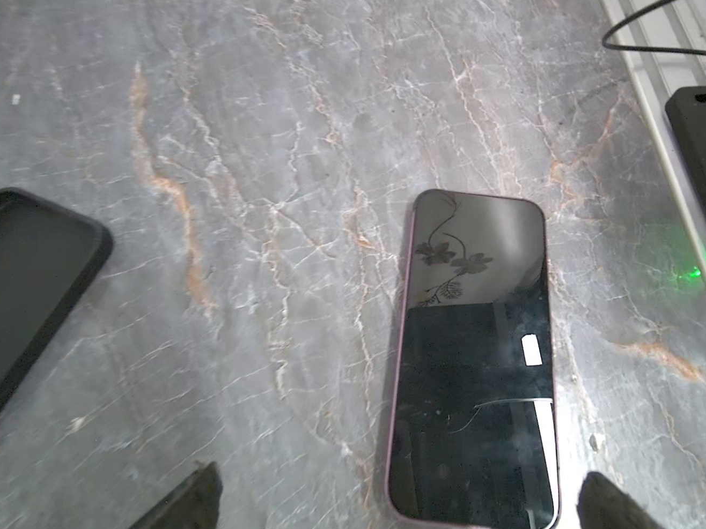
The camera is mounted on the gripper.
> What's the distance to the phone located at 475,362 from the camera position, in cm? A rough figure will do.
16 cm
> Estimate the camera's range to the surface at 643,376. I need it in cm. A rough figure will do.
15 cm
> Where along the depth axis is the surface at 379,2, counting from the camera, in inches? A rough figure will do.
11 in
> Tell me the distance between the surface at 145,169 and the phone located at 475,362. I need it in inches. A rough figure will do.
8 in
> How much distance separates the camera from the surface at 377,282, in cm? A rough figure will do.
19 cm
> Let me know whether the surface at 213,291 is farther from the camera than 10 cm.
Yes
